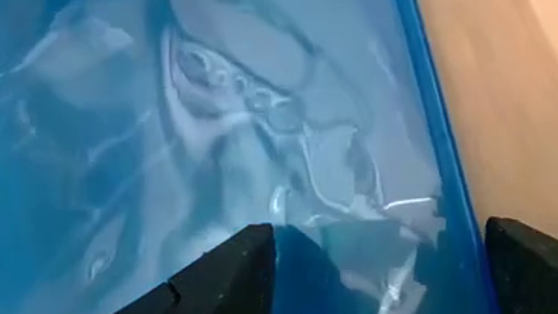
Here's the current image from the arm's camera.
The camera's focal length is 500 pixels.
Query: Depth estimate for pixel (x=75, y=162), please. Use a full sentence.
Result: The distance from the camera to pixel (x=75, y=162) comes out to 13.7 cm.
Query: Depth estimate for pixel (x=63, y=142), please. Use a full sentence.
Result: The distance from the camera to pixel (x=63, y=142) comes out to 13.9 cm.
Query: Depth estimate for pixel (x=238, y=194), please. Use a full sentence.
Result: The distance from the camera to pixel (x=238, y=194) comes out to 12.2 cm.
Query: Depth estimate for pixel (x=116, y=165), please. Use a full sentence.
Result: The distance from the camera to pixel (x=116, y=165) comes out to 13.3 cm.
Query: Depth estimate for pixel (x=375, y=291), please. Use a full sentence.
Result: The distance from the camera to pixel (x=375, y=291) comes out to 10.9 cm.
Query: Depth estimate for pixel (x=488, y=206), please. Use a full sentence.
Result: The distance from the camera to pixel (x=488, y=206) comes out to 10.8 cm.
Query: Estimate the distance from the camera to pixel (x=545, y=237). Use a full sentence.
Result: The distance from the camera to pixel (x=545, y=237) comes out to 8.9 cm.
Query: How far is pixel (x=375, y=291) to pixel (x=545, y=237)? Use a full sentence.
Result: The distance separating pixel (x=375, y=291) and pixel (x=545, y=237) is roughly 3.8 cm.
